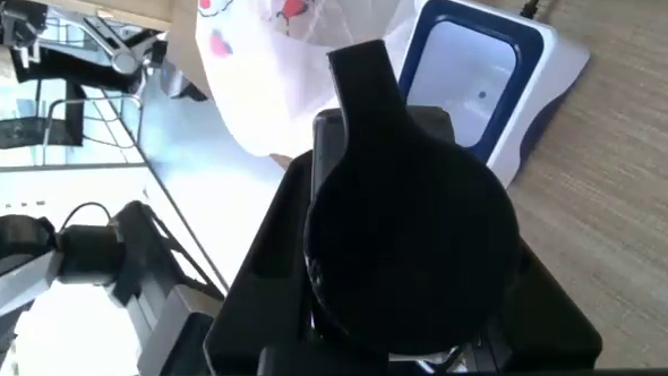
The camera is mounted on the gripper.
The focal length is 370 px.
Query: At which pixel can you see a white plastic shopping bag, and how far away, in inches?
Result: (x=276, y=39), 15.7 in
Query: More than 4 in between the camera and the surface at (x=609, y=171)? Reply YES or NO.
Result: YES
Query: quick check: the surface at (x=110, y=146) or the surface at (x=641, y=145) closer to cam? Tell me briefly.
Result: Pretty sure it's the surface at (x=641, y=145).
